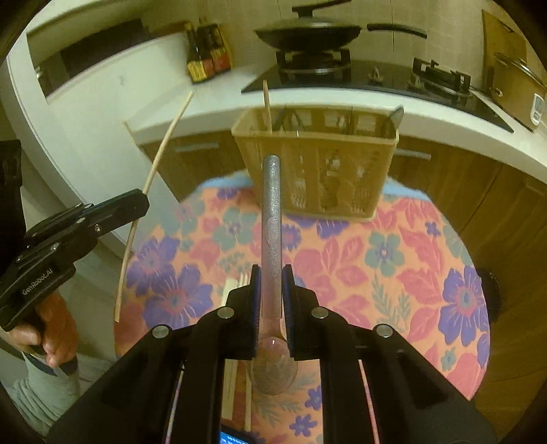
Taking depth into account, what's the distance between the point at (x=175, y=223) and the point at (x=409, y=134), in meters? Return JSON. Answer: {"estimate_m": 0.468}
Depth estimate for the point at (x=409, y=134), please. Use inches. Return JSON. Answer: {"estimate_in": 12.1}
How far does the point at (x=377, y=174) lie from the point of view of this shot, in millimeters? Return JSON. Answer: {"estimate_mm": 217}
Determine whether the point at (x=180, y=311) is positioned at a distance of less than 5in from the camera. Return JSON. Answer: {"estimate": false}
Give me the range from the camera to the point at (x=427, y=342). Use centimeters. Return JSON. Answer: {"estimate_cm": 17.5}
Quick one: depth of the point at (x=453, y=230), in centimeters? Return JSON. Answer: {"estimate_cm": 24.8}
